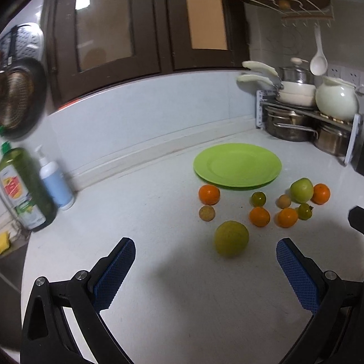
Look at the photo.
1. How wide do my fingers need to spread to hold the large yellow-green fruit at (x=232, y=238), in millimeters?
48 mm
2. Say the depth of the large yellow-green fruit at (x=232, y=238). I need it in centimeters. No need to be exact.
22 cm
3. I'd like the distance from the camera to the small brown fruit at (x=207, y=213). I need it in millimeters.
290 mm
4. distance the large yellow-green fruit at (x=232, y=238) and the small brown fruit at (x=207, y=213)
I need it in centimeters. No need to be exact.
8 cm
